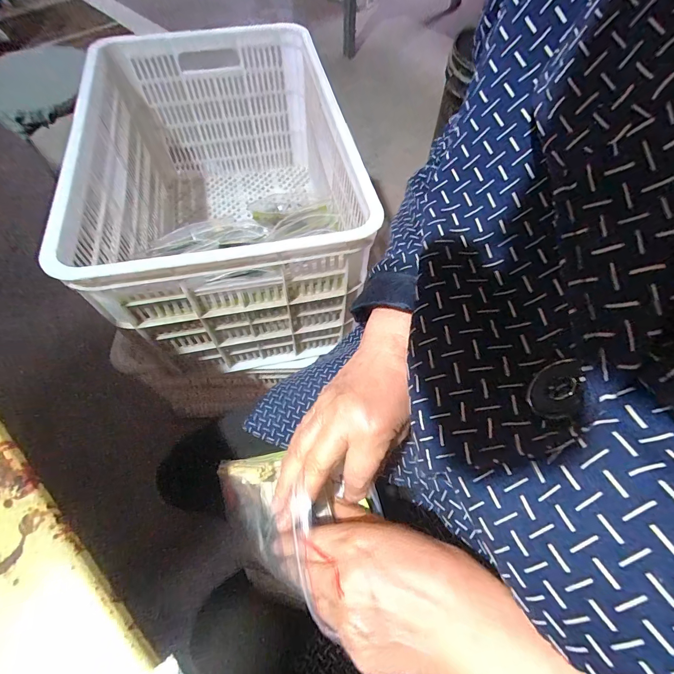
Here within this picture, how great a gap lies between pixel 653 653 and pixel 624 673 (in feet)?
0.044

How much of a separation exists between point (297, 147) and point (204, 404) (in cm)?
69.9

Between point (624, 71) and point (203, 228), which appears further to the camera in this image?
point (203, 228)

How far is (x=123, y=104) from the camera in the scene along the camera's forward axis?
2.416 feet

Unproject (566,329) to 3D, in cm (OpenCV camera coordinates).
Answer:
(9.2, -0.3, 14.3)

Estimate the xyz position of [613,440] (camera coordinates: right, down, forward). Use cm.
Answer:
(9.3, 3.5, 12.0)

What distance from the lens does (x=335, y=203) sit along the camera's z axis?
0.659m

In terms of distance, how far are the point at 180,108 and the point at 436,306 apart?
2.918 feet

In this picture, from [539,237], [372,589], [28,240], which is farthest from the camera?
[28,240]

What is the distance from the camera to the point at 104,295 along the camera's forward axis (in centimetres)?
46.3

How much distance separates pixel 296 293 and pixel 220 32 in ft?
1.875

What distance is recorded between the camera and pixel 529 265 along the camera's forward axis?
6.39 inches

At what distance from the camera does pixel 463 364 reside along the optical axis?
158 mm

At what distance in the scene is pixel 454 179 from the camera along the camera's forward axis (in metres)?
0.200

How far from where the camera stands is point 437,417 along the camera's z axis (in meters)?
0.158

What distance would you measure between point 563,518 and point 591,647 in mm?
40

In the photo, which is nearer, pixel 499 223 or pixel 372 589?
pixel 499 223

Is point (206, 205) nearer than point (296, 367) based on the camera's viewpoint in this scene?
No

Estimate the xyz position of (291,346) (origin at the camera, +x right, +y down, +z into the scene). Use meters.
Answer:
(-0.088, 0.019, 0.693)

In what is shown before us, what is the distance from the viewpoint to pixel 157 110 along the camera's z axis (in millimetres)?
785

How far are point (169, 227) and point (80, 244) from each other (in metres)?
0.407

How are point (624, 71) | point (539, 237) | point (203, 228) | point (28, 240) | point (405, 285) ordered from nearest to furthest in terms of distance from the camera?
point (624, 71) < point (539, 237) < point (405, 285) < point (203, 228) < point (28, 240)

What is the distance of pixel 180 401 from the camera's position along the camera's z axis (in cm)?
90.5
